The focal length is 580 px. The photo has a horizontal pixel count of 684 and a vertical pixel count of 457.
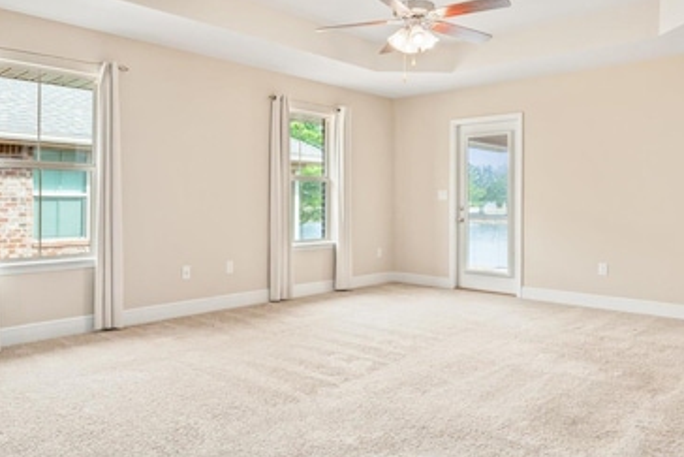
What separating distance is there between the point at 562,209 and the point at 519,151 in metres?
0.88

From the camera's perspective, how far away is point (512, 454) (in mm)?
2814

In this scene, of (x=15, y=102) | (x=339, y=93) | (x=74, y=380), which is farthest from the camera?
(x=339, y=93)

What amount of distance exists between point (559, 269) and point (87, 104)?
5363 mm

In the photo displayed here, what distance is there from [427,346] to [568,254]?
2836 mm

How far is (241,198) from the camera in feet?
21.2

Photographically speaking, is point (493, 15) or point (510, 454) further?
point (493, 15)

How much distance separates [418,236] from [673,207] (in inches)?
127

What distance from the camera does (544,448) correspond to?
9.46ft

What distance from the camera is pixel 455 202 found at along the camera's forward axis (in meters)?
7.87

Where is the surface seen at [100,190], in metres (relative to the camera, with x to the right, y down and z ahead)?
(-2.17, -0.34, 5.19)

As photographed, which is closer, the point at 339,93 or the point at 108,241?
the point at 108,241

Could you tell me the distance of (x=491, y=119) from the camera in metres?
7.42

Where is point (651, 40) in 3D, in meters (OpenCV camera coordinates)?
(2.85, -1.74, 5.41)

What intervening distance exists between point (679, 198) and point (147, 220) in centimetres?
531

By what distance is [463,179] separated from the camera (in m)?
7.86

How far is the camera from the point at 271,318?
5851mm

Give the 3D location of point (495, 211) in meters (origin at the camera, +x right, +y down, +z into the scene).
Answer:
(1.96, -0.23, 7.58)

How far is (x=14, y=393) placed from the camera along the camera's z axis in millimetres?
3585

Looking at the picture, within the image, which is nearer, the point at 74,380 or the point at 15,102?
the point at 74,380

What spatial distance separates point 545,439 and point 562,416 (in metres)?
0.37

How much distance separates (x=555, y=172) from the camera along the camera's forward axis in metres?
6.89

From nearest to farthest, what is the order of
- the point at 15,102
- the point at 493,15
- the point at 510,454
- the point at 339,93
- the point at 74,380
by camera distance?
1. the point at 510,454
2. the point at 74,380
3. the point at 15,102
4. the point at 493,15
5. the point at 339,93
